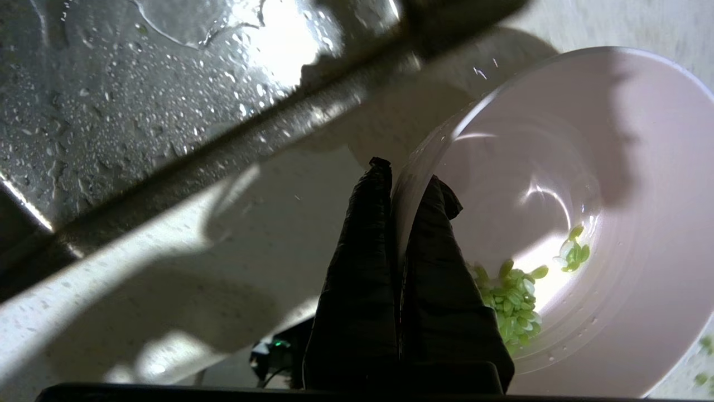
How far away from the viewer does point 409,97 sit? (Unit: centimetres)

19.4 centimetres.

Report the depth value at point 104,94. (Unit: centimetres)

19.6 centimetres.

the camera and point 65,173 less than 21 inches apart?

Yes.

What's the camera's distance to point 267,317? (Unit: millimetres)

234 millimetres.

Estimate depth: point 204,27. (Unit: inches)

7.3 inches.

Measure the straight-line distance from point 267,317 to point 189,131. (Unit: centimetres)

12.3 centimetres.

